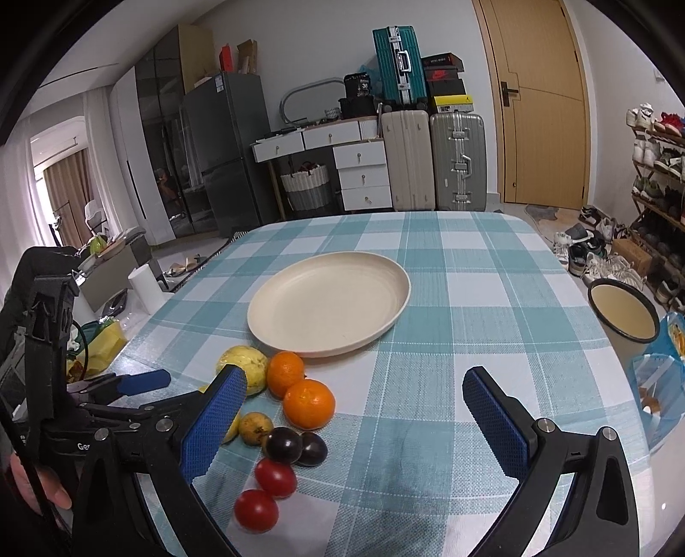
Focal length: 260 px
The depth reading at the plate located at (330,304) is 0.32 m.
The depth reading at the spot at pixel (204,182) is 1.81 m.
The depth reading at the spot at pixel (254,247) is 0.55 m.
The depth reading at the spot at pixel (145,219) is 2.21 m.
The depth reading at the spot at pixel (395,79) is 1.18 m.
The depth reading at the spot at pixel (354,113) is 1.39 m.
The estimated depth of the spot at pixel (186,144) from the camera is 1.69 m.
